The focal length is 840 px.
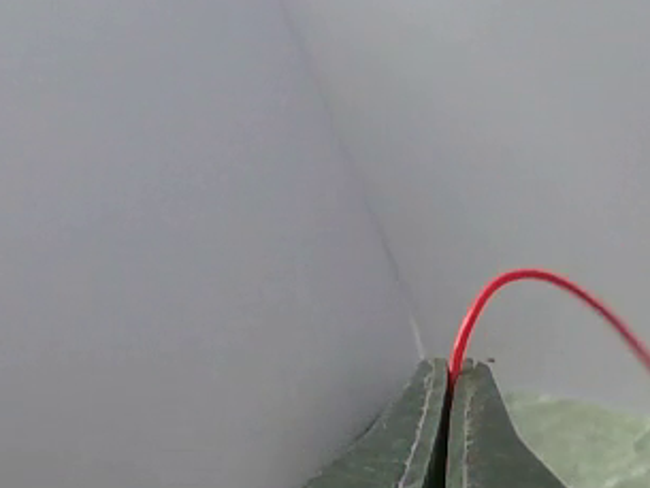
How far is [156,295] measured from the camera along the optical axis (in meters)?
0.974

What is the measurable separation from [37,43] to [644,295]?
2.211 ft

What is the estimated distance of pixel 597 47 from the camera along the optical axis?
0.775m

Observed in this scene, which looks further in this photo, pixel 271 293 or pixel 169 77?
pixel 271 293

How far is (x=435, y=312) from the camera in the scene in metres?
1.167

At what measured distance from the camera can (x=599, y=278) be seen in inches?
35.92

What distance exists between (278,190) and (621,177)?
1.420ft

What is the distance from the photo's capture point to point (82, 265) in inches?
36.30

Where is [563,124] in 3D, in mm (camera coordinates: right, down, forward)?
(247, -125, 848)

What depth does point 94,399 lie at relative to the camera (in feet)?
3.053

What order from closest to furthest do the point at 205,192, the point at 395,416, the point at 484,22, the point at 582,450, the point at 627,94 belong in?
the point at 395,416 < the point at 627,94 < the point at 484,22 < the point at 582,450 < the point at 205,192

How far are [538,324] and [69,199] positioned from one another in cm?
55.2

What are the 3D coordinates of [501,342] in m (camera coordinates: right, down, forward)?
(0.234, 0.130, 1.090)

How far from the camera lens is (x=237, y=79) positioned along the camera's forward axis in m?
1.034

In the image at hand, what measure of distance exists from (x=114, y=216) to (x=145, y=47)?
0.610ft

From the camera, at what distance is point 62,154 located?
90.9 cm

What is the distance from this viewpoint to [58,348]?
2.974 feet

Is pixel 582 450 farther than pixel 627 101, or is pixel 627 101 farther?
pixel 582 450

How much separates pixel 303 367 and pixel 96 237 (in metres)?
0.315

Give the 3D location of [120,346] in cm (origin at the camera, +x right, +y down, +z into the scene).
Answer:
(-21.4, 11.0, 94.7)

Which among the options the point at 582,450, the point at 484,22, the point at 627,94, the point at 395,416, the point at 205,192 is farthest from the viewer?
the point at 205,192

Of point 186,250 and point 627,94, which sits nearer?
point 627,94

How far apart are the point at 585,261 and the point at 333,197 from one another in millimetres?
358
